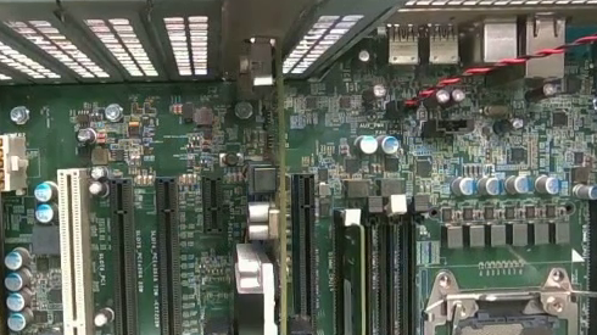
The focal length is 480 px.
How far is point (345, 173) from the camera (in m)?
0.222
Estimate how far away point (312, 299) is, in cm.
22.0
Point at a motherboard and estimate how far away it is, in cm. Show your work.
Position in the image: (435, 215)
Edge pixels: (2, 200), (588, 237)
Size in pixels = sqrt((588 - 2)^2 + (237 - 200)^2) = 587 px
True size ≈ 27.7 cm
Depth = focal length * true size / size in pixels = 480 * 27.7 / 587 = 22.7 cm
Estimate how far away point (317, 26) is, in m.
0.135
